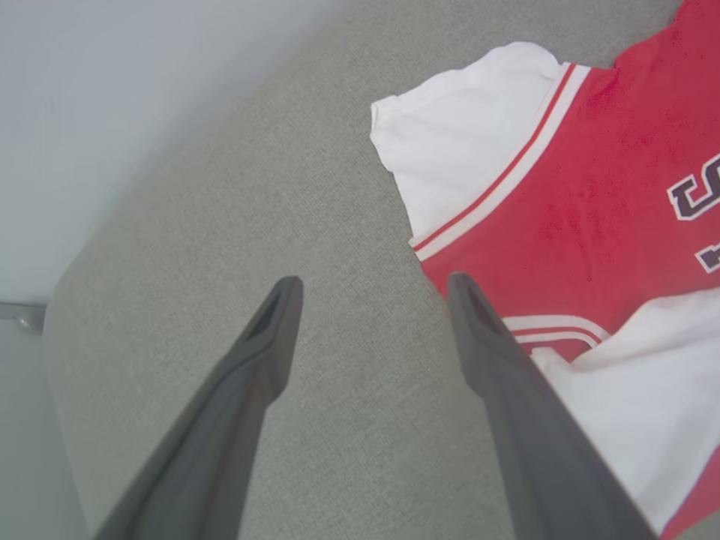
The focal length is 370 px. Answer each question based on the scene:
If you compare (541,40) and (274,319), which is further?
(541,40)

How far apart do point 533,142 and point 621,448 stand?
193mm

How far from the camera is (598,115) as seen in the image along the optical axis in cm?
23.2

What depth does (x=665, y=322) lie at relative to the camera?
186 millimetres

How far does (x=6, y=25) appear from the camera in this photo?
0.350m

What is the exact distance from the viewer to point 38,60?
15.23 inches

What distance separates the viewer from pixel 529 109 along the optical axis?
0.245 meters

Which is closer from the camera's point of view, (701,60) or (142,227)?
(701,60)

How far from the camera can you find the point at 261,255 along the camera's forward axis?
312 mm

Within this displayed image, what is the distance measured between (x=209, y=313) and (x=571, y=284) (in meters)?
0.276

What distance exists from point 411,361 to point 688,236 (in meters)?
0.189

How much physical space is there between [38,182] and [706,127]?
2.284ft

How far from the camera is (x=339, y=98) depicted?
12.62 inches

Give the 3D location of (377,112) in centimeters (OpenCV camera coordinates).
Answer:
(1.4, -12.6, 29.1)

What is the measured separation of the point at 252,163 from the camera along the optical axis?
0.344 m

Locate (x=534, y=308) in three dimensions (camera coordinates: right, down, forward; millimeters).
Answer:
(110, 25, 225)

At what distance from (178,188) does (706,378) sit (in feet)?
1.438

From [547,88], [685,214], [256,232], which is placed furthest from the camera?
[256,232]

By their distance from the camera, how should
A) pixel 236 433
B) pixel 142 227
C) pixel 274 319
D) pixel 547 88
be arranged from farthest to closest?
1. pixel 142 227
2. pixel 547 88
3. pixel 274 319
4. pixel 236 433

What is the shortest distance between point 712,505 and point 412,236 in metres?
0.230

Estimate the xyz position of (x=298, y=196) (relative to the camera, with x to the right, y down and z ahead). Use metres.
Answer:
(-0.050, -0.061, 0.311)

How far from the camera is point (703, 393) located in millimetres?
173

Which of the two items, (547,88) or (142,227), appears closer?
(547,88)
